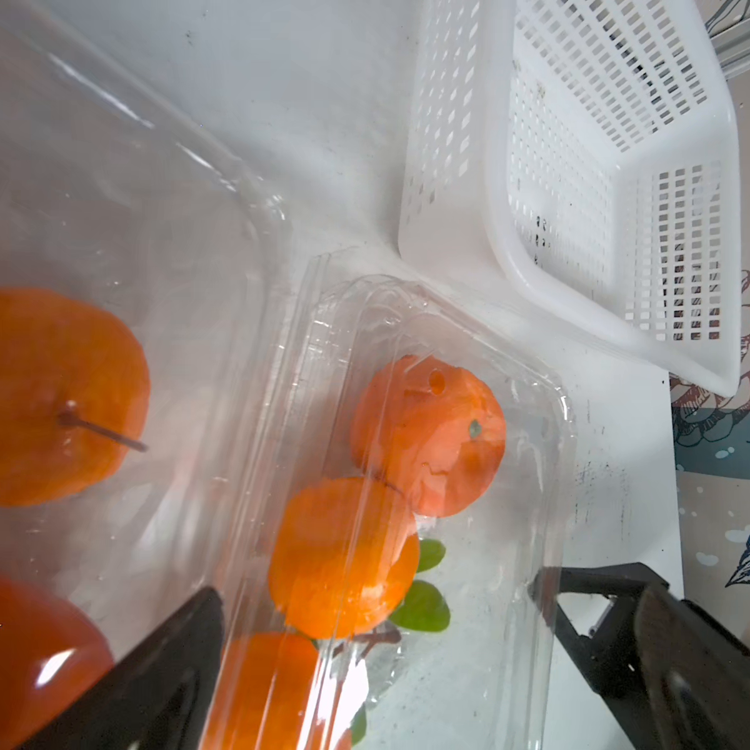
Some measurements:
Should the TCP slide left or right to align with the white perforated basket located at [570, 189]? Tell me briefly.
My answer: right.
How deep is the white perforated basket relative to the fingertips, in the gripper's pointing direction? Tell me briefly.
14.0 inches forward.
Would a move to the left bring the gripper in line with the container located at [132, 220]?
Yes.
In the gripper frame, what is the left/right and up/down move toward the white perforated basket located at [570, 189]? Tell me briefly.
You'd move 5.2 inches right and 1.9 inches up.
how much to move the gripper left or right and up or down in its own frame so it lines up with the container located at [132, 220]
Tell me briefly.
Move 4.5 inches left and 2.4 inches up.
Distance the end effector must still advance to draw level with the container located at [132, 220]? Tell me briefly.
About 4.2 inches.
